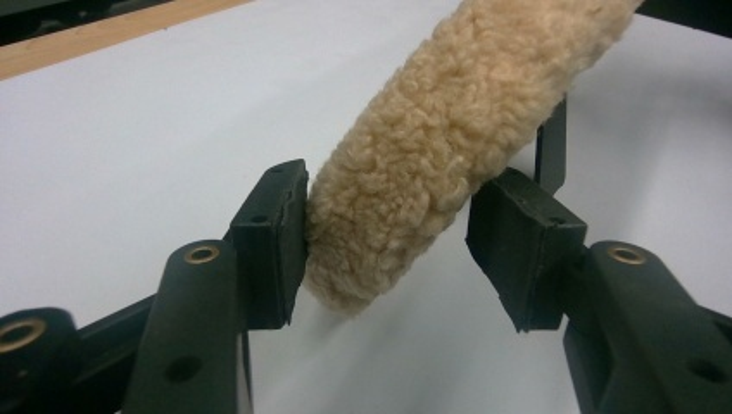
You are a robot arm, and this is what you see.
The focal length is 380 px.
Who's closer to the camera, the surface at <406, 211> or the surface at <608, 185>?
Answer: The surface at <406, 211>
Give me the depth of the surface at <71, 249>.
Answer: 17.1 cm
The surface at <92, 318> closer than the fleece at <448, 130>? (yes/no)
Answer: No
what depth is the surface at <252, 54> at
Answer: 30.9 cm
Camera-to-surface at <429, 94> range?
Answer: 7.8 cm
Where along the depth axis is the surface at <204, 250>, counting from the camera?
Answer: 7.6 cm
